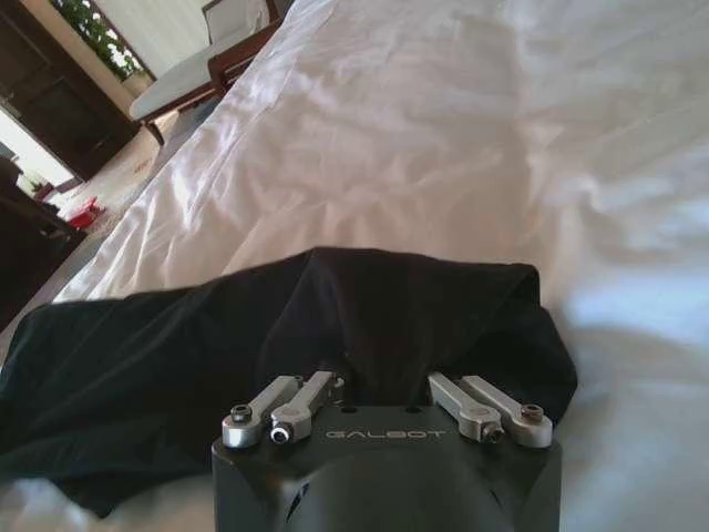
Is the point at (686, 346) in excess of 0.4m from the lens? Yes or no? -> No.
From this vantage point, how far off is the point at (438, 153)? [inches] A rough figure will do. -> 16in, roughly.
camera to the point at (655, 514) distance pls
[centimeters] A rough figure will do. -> Its depth is about 17cm.
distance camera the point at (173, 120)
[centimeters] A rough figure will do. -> Maybe 417cm.
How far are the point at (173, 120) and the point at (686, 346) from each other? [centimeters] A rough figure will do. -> Estimated: 462cm.
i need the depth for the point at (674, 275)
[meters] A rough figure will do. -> The camera is 0.22m from the point at (674, 275).
